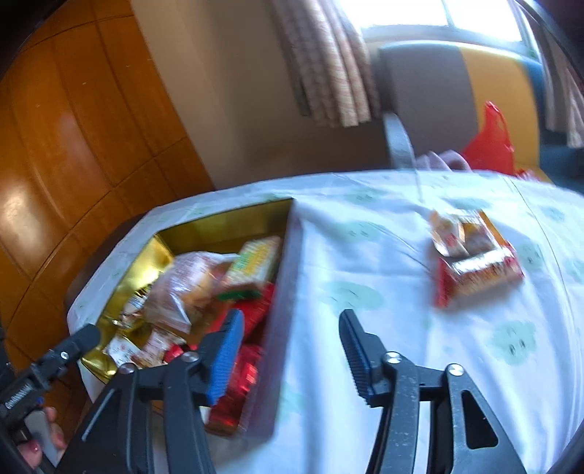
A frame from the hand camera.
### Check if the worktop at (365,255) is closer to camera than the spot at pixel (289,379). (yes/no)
no

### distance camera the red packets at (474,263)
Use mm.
Roughly 159 mm.

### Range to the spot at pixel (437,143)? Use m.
The camera is 0.702 m from the spot at pixel (437,143).

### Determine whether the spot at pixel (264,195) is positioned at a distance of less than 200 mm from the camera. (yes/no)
no

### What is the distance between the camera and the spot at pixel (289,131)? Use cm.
Its depth is about 123.6 cm.

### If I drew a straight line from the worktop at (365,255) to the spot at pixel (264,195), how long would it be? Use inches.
Around 10.3 in, point to point.

